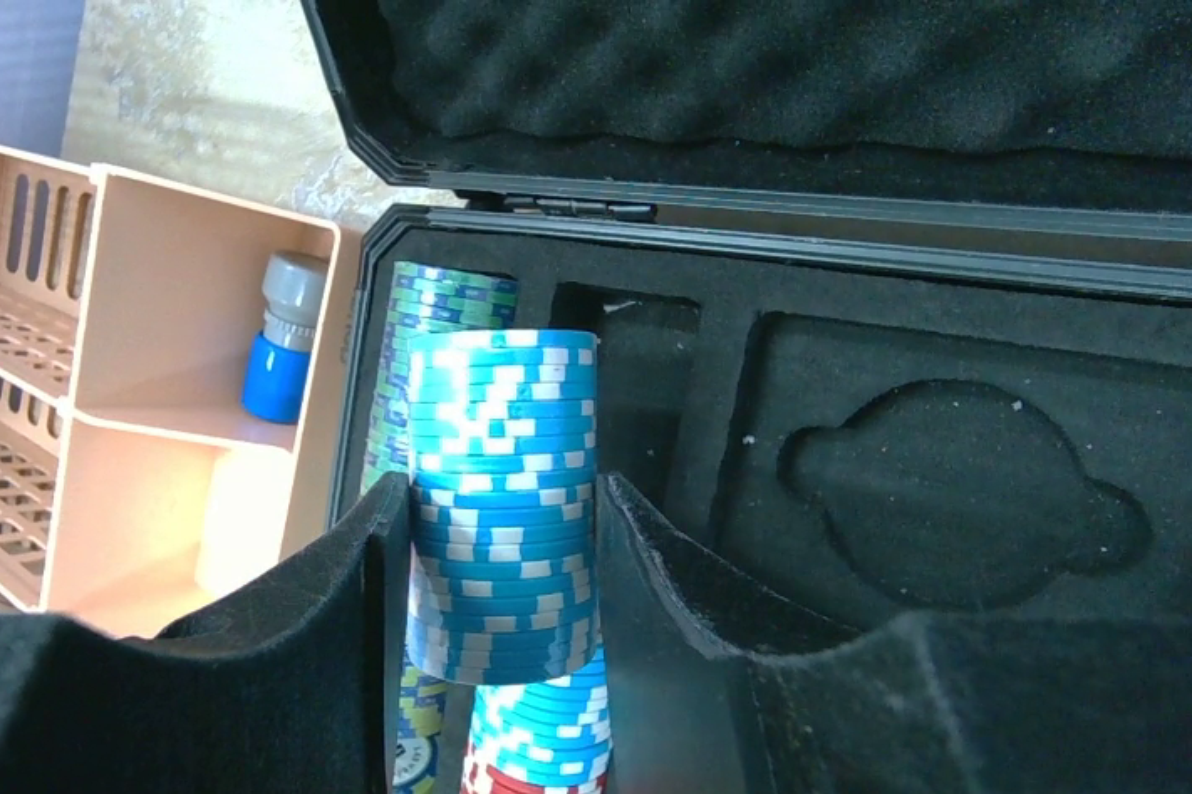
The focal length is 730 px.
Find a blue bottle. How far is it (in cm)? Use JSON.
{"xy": [280, 342], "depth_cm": 27.6}
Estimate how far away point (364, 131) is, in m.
0.20
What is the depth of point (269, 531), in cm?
28.9
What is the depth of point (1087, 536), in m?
0.15
